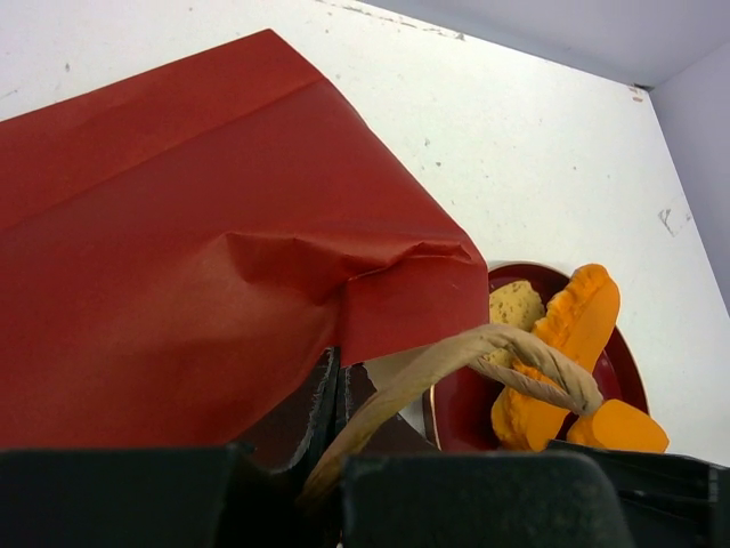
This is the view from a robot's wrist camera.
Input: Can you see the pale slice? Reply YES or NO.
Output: YES.
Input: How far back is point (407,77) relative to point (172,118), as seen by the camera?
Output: 19.5 cm.
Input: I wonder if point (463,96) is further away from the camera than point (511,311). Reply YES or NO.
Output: YES.
